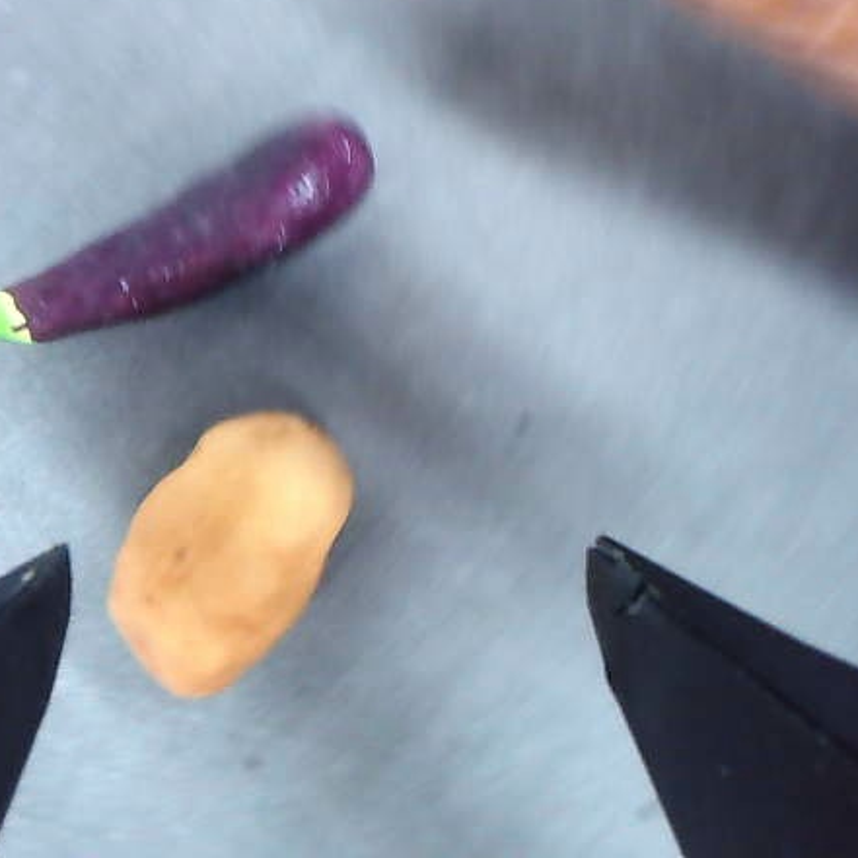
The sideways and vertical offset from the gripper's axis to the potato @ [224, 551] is 32 mm to the left and 65 mm down.
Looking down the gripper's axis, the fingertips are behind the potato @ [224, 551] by 115 mm.
